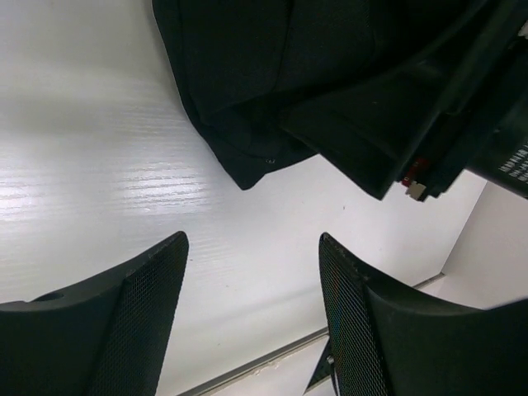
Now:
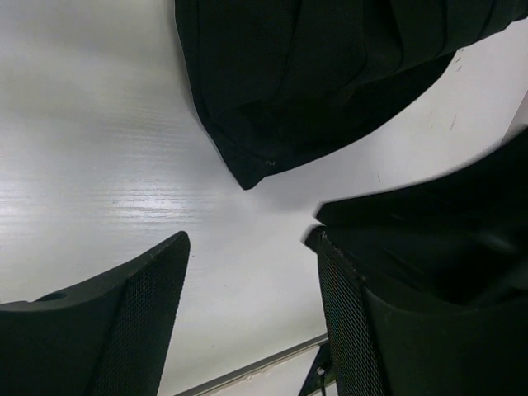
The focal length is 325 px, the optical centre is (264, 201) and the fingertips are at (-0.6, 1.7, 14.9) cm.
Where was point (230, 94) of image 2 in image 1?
[220, 94]
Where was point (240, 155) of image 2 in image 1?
[236, 156]
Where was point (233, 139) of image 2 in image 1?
[228, 141]
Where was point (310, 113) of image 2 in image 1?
[311, 105]
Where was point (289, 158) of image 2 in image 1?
[288, 155]
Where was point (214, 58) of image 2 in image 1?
[199, 56]
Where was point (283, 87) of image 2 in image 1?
[277, 82]
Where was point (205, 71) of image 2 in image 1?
[191, 70]
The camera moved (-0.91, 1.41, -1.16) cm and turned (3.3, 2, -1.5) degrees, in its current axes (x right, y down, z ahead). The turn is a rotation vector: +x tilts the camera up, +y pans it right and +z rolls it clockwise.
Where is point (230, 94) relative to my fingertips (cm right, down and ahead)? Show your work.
Same point in image 1: (220, 94)
Lens distortion: small
Corrected for the turn = (220, 94) rotated by (-3.3, -2, 1.5) degrees = (212, 113)
Shift in y = 113 - 94 = 19 px
Pixels from centre = 113 - 201 = -88 px
Depth = (focal length × move down - pixels from centre × move ahead) / shift = (325 × 1.41 - (-88) × (-1.16)) / 19 = (458.25 - 102.08) / 19 = 356.17 / 19 = 18.7 cm
Right of the camera = (x - centre x) × depth / focal length = (230 - 264) × 18.7 / 325 = -2.0 cm
Down from the camera = (y - centre y) × depth / focal length = (94 - 201) × 18.7 / 325 = -6.2 cm
Offset = (right, down, depth) - fingertips = (-2.0, -6.2, 18.7) - (-0.6, 1.7, 14.9) = (-1.4, -7.9, 3.8) cm
If I closed now, would that point be between the fingertips? no
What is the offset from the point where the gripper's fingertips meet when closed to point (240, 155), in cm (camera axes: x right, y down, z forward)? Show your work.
Same point in image 1: (236, 156)
Lens distortion: small
Corrected for the turn = (236, 156) rotated by (-3.3, -2, 1.5) degrees = (226, 174)
Shift in y = 174 - 155 = 19 px
Pixels from centre = 174 - 201 = -27 px
Depth = (focal length × move down - pixels from centre × move ahead) / shift = (325 × 1.41 - (-27) × (-1.16)) / 19 = (458.25 - 31.32) / 19 = 426.93 / 19 = 22.5 cm
Right of the camera = (x - centre x) × depth / focal length = (240 - 264) × 22.5 / 325 = -1.7 cm
Down from the camera = (y - centre y) × depth / focal length = (155 - 201) × 22.5 / 325 = -3.2 cm
Offset = (right, down, depth) - fingertips = (-1.7, -3.2, 22.5) - (-0.6, 1.7, 14.9) = (-1.1, -4.9, 7.6) cm
If I closed now, would that point be between the fingertips? no
